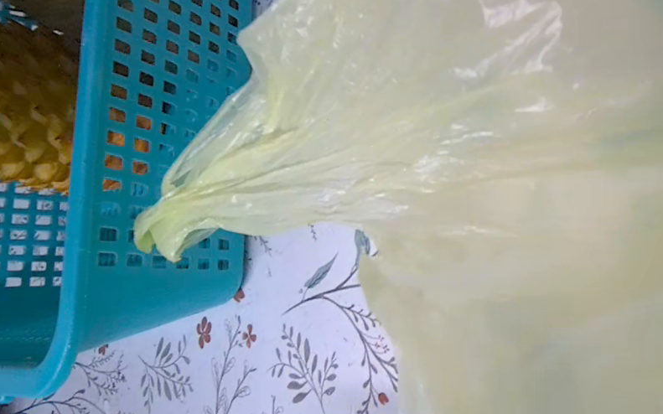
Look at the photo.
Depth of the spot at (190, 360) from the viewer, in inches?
The depth is 15.7 in.
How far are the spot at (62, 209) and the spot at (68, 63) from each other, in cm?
roughly 16.9 cm
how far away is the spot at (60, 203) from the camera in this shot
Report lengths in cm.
Its depth is about 50.8 cm.
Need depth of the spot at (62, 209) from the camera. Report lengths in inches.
About 20.1 in.
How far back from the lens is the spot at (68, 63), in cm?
I'd say 37.0 cm.
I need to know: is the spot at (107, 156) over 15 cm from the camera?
Yes
